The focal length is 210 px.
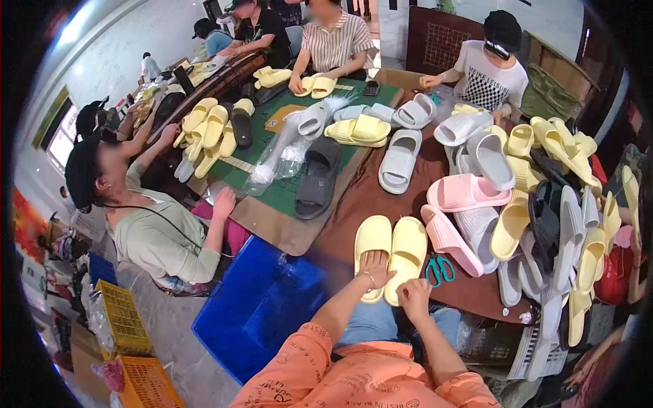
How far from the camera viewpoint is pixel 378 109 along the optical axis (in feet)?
2.453

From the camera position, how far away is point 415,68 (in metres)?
1.922

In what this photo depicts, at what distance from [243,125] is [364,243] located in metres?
0.802

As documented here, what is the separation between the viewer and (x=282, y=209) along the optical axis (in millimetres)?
683

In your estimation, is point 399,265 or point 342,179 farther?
point 342,179

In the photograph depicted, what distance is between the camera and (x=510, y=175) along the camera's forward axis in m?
0.410

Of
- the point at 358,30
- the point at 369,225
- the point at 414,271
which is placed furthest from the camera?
the point at 358,30

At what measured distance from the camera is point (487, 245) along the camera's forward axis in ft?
1.627

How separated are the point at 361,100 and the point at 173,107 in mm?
1040

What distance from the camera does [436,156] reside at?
0.709m

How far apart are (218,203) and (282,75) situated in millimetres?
939

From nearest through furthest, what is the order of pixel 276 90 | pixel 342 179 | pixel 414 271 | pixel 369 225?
pixel 414 271, pixel 369 225, pixel 342 179, pixel 276 90

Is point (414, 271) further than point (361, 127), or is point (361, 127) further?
point (361, 127)

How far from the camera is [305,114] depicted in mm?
785

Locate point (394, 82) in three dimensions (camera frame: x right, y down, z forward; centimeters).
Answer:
(42.7, -89.5, 127.9)

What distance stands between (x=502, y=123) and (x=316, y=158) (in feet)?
3.032

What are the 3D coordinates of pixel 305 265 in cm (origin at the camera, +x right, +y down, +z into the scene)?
(-15.2, 29.8, 103.8)

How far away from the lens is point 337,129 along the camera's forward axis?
79.1 centimetres

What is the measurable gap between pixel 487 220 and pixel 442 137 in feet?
1.003

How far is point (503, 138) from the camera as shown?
542 mm

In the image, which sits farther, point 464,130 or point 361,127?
point 361,127

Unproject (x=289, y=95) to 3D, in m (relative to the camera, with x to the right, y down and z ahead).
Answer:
(-0.269, -0.652, 1.080)

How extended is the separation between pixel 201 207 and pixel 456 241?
1.031 metres
